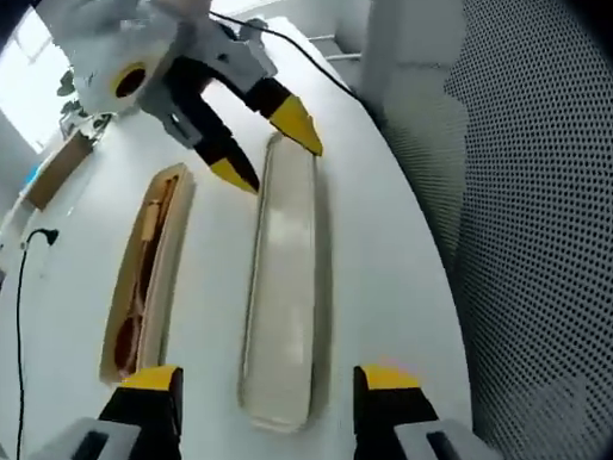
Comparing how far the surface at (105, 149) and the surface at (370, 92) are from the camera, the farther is the surface at (105, 149).
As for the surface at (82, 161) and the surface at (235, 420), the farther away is the surface at (82, 161).
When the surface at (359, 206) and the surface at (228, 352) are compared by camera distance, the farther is the surface at (359, 206).
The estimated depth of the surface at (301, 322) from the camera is 144 mm.
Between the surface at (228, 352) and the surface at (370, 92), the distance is 313 mm.
